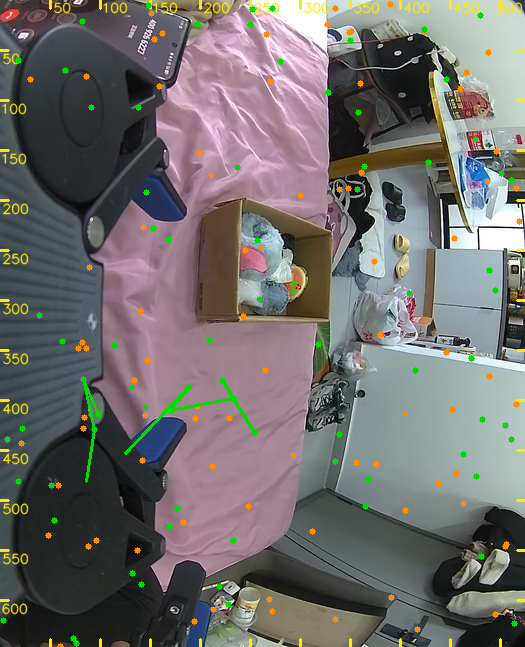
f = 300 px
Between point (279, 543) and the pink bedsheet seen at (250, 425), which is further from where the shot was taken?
Point (279, 543).
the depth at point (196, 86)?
0.359 m.
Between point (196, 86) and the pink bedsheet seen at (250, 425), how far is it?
0.572 m.
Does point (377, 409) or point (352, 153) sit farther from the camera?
Point (377, 409).
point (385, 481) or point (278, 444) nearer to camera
Point (278, 444).
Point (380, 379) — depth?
1.362 m.
